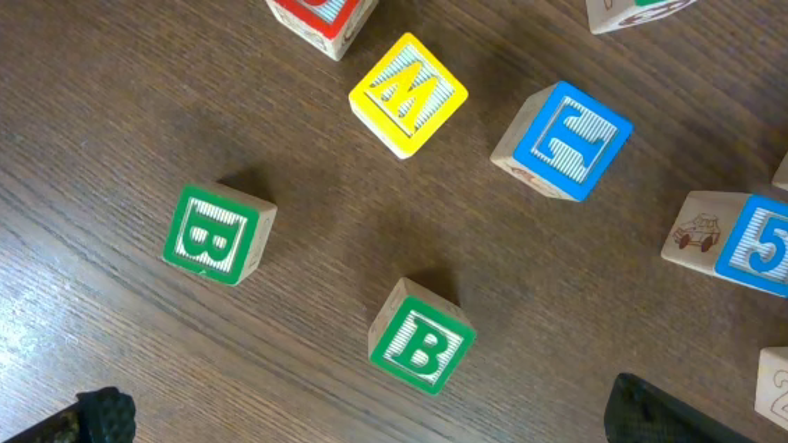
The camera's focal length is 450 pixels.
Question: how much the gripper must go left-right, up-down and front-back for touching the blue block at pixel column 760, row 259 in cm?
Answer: right 14.2 cm / up 0.1 cm / forward 6.9 cm

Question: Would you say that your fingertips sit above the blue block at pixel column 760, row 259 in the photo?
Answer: no

